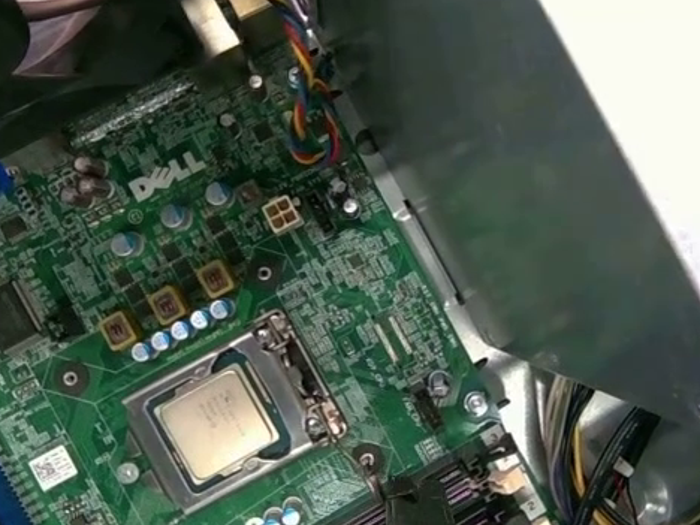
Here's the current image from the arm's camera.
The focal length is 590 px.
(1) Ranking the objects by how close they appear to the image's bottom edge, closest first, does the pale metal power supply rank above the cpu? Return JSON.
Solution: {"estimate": "no"}
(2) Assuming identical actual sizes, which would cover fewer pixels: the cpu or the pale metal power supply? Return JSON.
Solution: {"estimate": "the cpu"}
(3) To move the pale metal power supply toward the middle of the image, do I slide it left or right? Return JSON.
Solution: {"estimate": "left"}
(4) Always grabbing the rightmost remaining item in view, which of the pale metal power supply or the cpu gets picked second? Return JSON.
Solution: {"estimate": "the cpu"}
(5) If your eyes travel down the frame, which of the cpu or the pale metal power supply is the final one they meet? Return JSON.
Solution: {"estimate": "the cpu"}
